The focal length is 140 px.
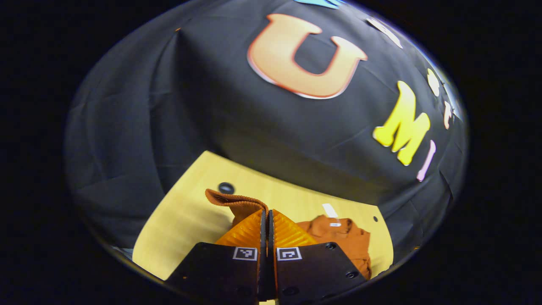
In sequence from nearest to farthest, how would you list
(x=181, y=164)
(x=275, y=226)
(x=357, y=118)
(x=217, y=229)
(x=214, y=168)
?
(x=275, y=226), (x=217, y=229), (x=357, y=118), (x=214, y=168), (x=181, y=164)

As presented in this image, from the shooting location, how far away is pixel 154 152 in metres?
0.400

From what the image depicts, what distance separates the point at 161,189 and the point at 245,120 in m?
0.545

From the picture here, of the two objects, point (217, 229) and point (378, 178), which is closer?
point (217, 229)

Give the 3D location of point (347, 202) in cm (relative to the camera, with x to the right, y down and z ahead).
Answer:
(36.3, 25.4, 53.1)

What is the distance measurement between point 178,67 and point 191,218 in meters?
0.475

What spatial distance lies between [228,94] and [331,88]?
27.8cm

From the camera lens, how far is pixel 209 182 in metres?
0.355

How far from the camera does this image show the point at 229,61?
0.262 meters

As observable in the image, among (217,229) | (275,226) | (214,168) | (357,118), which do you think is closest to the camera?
(275,226)

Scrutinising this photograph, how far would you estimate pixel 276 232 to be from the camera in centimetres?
9.1

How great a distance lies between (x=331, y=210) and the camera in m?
0.447

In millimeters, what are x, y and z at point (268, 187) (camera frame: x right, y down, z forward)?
(-5, 125, 447)

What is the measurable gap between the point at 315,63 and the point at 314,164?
0.356 meters

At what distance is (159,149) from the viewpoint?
40.8 cm

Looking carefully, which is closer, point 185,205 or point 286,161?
point 185,205

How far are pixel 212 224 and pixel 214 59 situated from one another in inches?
18.51

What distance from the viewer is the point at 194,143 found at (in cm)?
44.5

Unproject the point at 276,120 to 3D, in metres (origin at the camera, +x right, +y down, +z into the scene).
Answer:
(0.018, -0.107, 0.356)

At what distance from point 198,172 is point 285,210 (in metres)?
0.296

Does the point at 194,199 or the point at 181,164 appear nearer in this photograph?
the point at 194,199

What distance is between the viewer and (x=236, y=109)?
346mm

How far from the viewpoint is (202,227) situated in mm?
230
